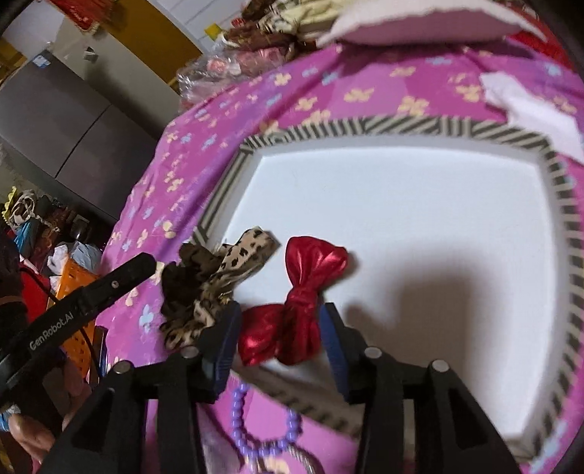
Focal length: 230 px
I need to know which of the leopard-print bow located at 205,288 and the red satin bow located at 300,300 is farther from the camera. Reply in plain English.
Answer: The more distant is the leopard-print bow.
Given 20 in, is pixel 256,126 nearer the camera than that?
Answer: Yes
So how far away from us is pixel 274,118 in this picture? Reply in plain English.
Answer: About 12.8 in from the camera.
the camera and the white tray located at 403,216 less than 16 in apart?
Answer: Yes
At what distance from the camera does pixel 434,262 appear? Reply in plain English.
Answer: Roughly 5.4 in from the viewpoint.
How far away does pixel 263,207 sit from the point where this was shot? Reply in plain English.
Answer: I'd estimate 9.6 in.
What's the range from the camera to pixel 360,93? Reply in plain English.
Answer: Looks like 10.6 in.
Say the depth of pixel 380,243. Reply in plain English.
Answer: It's about 6.5 in away.
